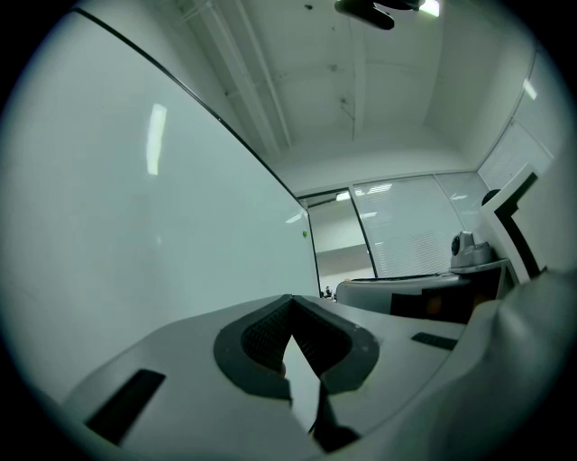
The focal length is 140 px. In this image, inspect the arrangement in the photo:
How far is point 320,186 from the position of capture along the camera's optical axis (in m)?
1.543

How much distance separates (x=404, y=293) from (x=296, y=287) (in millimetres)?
349

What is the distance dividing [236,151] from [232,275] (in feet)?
0.955

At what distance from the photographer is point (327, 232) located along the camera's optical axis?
320.5cm

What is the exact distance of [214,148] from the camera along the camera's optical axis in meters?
0.236

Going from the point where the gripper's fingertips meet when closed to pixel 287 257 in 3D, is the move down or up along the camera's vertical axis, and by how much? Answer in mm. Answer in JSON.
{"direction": "down", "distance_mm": 27}

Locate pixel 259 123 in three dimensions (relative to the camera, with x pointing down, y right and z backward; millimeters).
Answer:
(-1391, -398, -1498)

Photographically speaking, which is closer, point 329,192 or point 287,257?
point 287,257

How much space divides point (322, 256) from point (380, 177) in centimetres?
225.9

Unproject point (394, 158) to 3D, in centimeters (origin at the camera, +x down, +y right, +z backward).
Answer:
(-100.0, 145.7, -149.0)

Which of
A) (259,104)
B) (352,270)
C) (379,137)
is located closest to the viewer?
(259,104)

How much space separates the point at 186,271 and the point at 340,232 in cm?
327.1

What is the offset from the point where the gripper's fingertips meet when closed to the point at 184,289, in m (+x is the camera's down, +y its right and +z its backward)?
(0.021, -0.138, -0.026)

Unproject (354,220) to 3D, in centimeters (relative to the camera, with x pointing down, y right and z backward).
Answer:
(-23.2, 158.5, -312.6)

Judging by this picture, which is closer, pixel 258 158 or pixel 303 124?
pixel 258 158

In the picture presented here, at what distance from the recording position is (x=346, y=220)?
3187 millimetres

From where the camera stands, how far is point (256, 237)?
294mm

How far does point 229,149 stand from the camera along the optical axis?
0.279 m

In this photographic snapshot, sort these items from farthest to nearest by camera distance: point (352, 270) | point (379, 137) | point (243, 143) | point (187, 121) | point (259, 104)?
point (352, 270) > point (379, 137) > point (259, 104) > point (243, 143) > point (187, 121)

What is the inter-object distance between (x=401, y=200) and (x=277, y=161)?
1.687 m

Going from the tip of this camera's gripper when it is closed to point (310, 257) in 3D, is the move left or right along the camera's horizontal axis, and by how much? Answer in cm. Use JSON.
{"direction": "right", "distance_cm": 8.0}

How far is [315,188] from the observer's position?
4.978ft

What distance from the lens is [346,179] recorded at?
151.1cm

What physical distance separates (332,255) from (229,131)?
3.227 m

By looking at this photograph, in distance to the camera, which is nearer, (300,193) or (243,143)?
(243,143)

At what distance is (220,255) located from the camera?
0.659 ft

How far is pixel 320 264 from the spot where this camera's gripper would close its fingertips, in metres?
3.259
